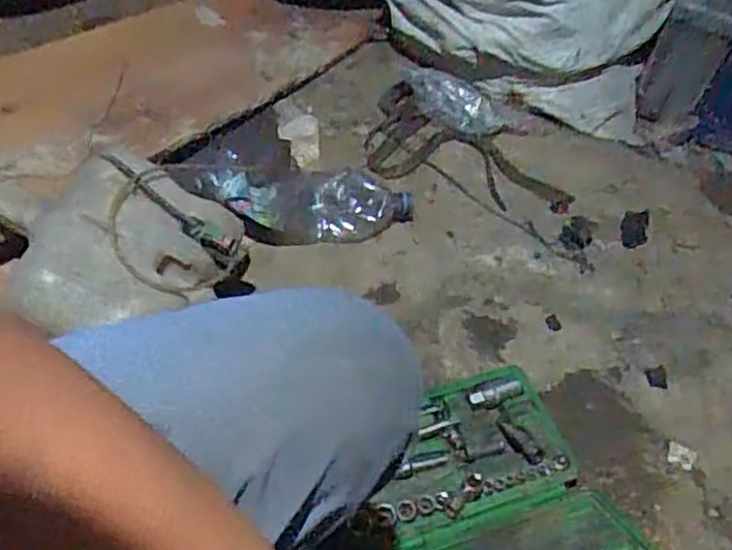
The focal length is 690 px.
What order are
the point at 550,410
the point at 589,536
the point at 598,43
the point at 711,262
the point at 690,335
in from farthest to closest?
the point at 598,43
the point at 711,262
the point at 690,335
the point at 550,410
the point at 589,536

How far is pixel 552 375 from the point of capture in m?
0.85

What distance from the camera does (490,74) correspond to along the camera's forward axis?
115.5 cm

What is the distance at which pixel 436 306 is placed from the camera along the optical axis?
2.984ft

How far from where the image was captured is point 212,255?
2.560ft

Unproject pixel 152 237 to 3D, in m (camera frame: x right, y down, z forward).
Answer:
(-0.237, -0.042, 0.759)

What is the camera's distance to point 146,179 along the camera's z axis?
766 mm

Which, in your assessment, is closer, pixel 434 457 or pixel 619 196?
pixel 434 457

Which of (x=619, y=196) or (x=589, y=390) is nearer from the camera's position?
(x=589, y=390)

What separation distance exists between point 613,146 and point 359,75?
45.6 centimetres

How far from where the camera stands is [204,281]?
771 mm

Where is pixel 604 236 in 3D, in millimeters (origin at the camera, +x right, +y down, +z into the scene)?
(354, -58, 1016)

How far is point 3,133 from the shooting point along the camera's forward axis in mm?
919

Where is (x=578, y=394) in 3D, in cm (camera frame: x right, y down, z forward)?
(26.0, 14.6, 83.9)

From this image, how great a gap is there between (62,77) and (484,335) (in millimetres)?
657

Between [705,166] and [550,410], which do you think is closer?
[550,410]

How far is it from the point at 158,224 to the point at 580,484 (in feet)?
1.80

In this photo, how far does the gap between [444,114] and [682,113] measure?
435 mm

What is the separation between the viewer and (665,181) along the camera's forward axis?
1.11 meters

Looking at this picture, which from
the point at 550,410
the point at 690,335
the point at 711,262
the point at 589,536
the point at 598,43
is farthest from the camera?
the point at 598,43

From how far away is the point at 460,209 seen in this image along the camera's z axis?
1.01m

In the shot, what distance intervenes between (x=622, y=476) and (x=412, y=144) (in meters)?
0.60

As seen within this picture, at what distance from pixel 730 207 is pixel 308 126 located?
27.28 inches
